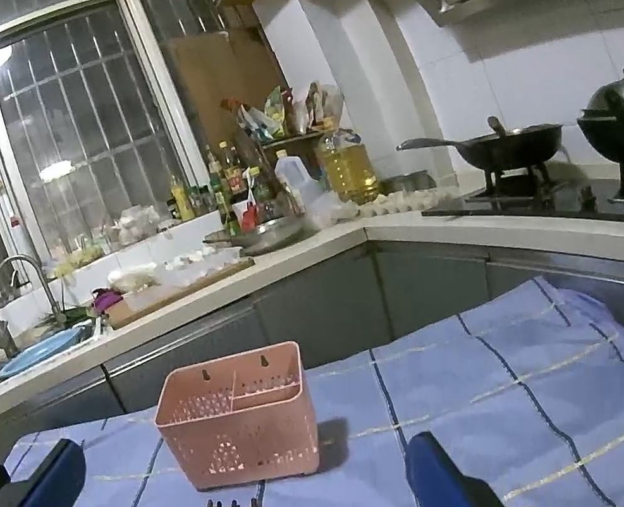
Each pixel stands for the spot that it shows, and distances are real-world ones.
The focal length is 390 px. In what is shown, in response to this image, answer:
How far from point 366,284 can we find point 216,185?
0.710 meters

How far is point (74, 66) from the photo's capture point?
1335 millimetres

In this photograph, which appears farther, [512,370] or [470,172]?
[470,172]

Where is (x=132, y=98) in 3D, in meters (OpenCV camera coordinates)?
(-0.733, -0.711, 1.474)

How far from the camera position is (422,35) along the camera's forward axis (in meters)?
1.201

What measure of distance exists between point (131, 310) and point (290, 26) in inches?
48.31

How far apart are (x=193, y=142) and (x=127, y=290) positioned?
2.142 feet

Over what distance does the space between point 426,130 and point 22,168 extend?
152.8 centimetres

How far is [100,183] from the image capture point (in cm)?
140.6

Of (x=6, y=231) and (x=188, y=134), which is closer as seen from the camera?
(x=6, y=231)

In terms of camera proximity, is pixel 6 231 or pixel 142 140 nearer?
pixel 6 231

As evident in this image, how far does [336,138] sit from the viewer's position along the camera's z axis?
1.229 m

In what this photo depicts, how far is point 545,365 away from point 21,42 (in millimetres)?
2044

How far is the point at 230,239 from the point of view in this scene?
117.9 cm

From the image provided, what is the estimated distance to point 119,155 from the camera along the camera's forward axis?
1449 millimetres

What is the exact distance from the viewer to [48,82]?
50.21 inches

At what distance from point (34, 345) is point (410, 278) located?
1.082 m

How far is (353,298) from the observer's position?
104.9 cm

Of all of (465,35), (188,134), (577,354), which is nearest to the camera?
(577,354)

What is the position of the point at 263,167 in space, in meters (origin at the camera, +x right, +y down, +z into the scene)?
(-0.158, -0.303, 1.330)

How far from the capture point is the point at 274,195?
52.58 inches

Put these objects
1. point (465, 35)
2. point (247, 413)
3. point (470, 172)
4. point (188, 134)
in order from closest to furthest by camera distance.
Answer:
point (247, 413)
point (465, 35)
point (470, 172)
point (188, 134)

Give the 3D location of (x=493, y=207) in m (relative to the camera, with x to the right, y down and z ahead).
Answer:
(0.414, -0.121, 0.817)
